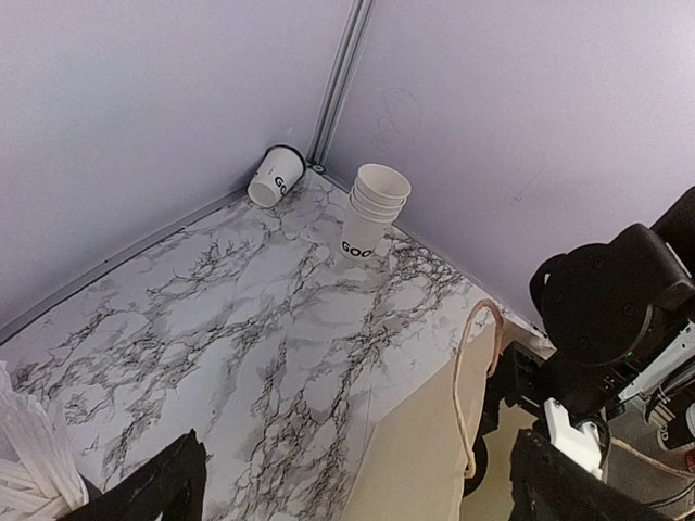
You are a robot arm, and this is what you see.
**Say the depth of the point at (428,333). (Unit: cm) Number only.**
59.9

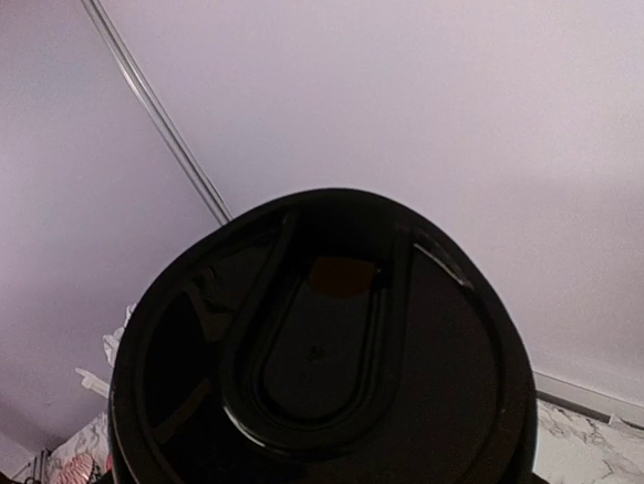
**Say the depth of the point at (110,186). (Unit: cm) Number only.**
74.0

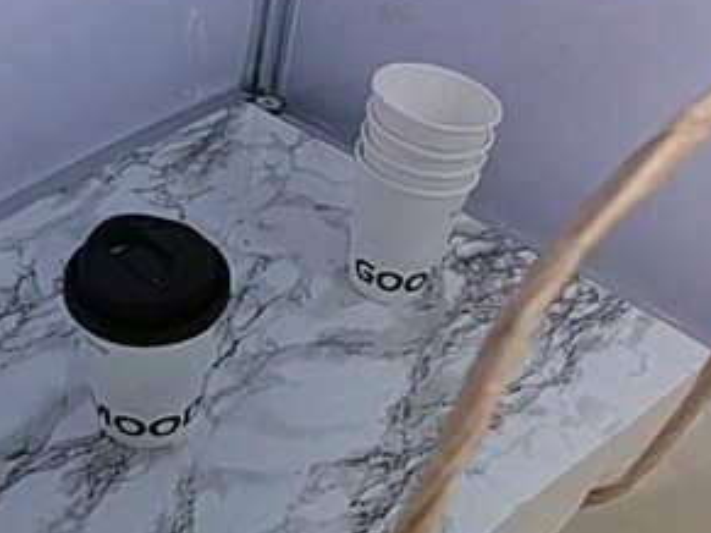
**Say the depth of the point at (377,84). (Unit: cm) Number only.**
53.7

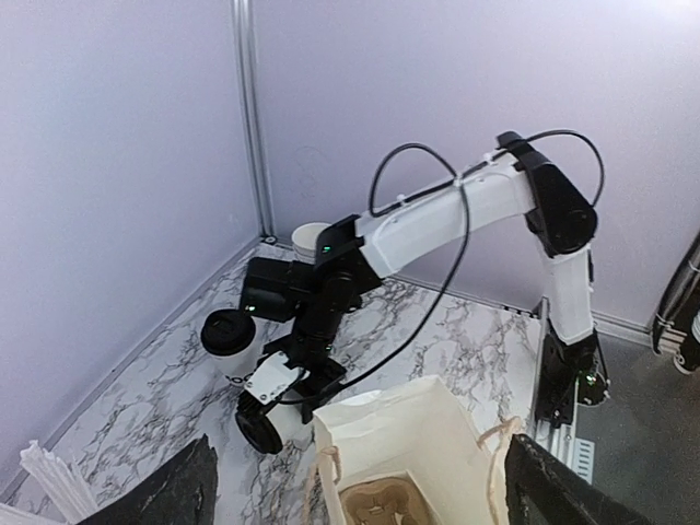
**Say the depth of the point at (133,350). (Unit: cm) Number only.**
64.4

